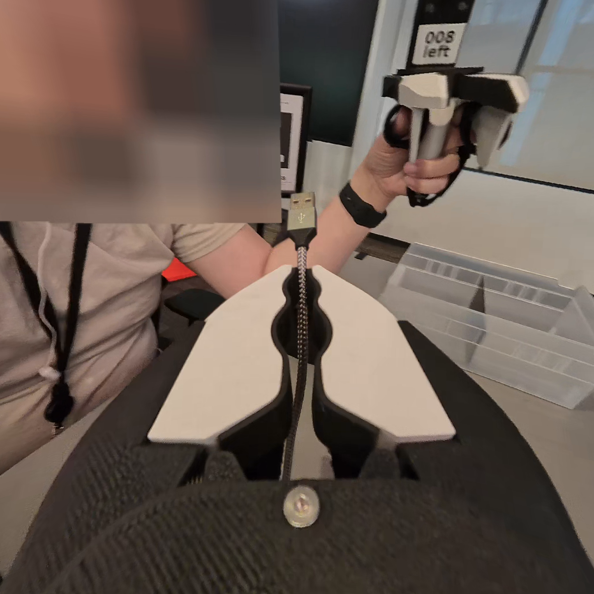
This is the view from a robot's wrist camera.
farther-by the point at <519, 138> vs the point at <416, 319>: 178.4 cm
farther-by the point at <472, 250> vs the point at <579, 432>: 227.1 cm
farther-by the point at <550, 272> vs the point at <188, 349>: 234.6 cm
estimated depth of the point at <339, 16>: 116.6 cm
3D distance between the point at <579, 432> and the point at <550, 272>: 268.8 cm
